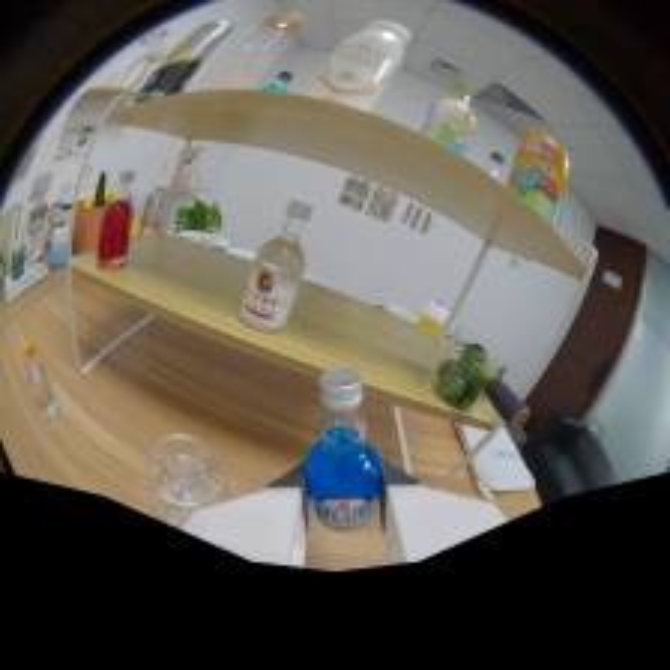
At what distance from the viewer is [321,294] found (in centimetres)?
32.5

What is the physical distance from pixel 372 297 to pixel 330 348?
1.90 metres

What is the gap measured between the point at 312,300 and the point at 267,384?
164 millimetres

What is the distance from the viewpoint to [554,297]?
1944 millimetres

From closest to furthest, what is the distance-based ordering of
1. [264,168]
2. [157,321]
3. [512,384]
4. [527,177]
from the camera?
[527,177] → [157,321] → [264,168] → [512,384]

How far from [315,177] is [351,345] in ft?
6.14

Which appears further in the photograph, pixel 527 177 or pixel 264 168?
pixel 264 168

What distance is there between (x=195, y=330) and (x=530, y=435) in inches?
120.89

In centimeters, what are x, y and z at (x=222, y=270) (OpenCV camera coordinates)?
(-12.9, -7.6, 27.5)

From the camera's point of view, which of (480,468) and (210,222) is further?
(210,222)

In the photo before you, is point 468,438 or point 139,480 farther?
point 468,438

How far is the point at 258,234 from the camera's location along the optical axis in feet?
6.14

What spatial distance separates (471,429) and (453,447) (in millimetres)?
63

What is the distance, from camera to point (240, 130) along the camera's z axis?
0.19m

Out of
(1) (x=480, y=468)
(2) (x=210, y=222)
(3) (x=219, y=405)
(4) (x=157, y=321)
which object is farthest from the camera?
(2) (x=210, y=222)

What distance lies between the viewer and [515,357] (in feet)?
7.40

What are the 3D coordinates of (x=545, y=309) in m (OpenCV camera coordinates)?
(2.160, -0.280, 2.011)

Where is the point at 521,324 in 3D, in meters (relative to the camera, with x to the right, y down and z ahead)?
(1.841, -0.121, 2.096)

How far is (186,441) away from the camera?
0.555 ft

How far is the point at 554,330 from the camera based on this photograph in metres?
2.10

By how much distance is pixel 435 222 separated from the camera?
5.809 ft

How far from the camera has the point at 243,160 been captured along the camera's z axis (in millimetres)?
1598

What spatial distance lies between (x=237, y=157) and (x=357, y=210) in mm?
1065
